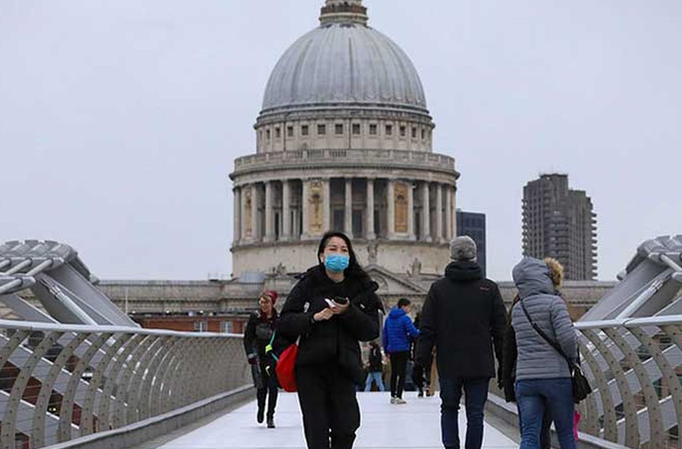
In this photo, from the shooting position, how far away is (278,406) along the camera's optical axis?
122 ft

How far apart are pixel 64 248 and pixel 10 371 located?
12200 millimetres

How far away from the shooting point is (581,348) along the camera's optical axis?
2256cm

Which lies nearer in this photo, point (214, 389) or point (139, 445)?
point (139, 445)

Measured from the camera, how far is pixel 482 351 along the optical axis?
18869 millimetres

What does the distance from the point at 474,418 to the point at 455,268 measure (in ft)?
4.18

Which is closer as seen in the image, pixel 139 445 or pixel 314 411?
pixel 314 411

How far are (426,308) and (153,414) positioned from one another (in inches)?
401

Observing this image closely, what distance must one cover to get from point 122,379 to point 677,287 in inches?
339

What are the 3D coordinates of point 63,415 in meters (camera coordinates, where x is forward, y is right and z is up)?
(21.98, -2.66, -1.83)

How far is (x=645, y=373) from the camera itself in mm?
19074

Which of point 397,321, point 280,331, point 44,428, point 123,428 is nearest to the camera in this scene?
point 280,331

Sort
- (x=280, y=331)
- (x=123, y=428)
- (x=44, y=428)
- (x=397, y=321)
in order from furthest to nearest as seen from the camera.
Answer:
(x=397, y=321) → (x=123, y=428) → (x=44, y=428) → (x=280, y=331)

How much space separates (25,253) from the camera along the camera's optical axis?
34.8m

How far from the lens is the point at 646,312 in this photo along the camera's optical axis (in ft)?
98.5

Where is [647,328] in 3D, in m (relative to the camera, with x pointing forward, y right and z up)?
(20.17, 2.69, -0.91)

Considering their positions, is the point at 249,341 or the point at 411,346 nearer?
the point at 249,341

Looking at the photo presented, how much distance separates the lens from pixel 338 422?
1647 centimetres

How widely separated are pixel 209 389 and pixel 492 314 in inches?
751

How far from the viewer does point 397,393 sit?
37743mm

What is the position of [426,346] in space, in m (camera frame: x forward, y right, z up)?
(19.02, 0.71, -1.01)

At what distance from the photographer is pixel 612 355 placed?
20651 millimetres

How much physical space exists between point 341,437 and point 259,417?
13272 millimetres
